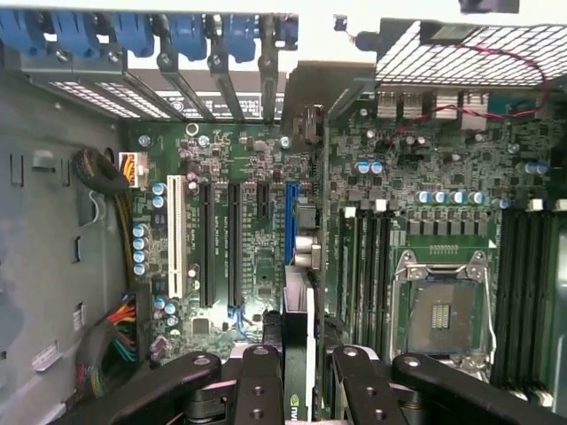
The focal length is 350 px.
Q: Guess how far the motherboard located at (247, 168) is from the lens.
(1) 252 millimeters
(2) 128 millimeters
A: (1)
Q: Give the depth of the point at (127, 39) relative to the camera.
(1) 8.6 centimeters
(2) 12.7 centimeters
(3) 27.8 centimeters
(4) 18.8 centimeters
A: (2)
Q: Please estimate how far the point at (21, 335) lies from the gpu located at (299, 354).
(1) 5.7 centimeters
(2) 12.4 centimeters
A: (2)
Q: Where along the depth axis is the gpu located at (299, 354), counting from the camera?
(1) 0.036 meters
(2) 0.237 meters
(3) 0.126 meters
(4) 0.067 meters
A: (3)
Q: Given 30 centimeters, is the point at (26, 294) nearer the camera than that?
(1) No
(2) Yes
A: (2)
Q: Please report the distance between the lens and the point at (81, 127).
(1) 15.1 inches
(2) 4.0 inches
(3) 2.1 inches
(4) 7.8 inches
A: (4)
